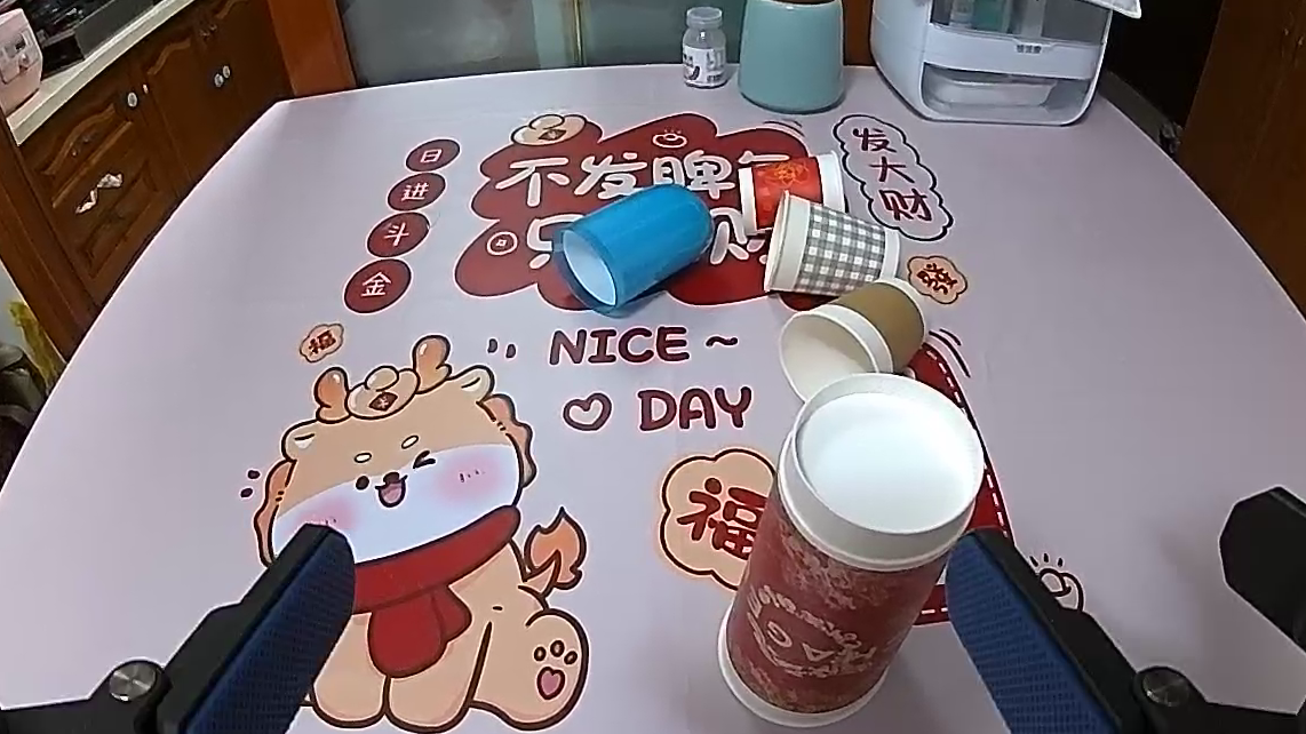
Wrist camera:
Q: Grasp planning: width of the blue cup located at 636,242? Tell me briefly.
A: Probably around 6.6 cm.
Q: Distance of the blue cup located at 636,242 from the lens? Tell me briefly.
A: About 47.9 cm.
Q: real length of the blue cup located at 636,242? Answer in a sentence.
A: I'd say 11.5 cm.
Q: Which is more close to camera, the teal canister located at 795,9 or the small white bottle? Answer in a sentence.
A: The teal canister is nearer the lens.
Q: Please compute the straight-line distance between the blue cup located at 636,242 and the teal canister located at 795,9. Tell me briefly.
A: approx 34.1 cm
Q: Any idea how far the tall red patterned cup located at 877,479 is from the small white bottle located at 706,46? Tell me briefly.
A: About 64.3 cm, straight-line.
